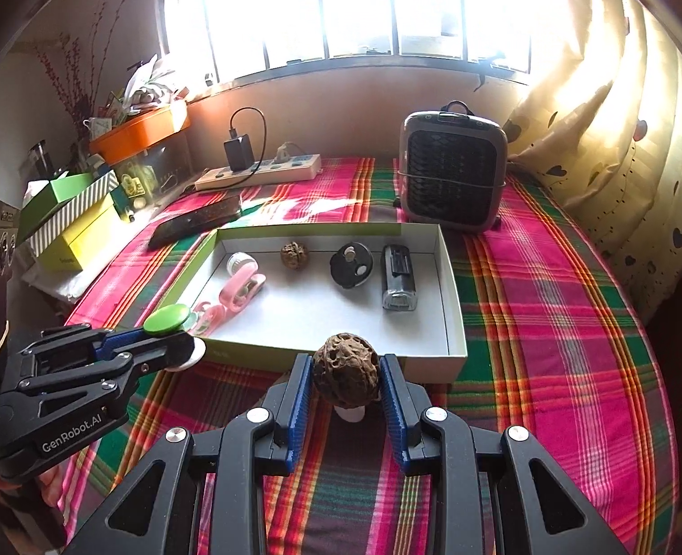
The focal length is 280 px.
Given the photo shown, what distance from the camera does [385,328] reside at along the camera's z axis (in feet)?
0.690

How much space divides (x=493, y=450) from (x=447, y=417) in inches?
0.74

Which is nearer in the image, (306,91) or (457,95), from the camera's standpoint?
(457,95)

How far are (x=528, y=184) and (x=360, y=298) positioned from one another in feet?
1.434

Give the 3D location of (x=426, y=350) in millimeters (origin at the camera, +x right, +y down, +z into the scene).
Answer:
(62, 53, 191)

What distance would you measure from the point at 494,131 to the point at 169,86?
0.640 meters

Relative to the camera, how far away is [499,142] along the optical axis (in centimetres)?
21.8

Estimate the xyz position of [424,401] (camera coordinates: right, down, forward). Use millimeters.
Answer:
(28, 42, 83)

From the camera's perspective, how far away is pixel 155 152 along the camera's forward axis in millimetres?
484

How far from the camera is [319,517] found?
113 millimetres

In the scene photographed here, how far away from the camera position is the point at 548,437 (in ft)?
0.405

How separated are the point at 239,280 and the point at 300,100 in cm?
46.7

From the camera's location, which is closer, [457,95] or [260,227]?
[260,227]

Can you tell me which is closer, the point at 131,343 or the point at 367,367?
the point at 367,367

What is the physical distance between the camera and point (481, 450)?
60 mm

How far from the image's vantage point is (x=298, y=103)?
19.98 inches

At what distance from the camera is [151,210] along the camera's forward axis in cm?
49.7

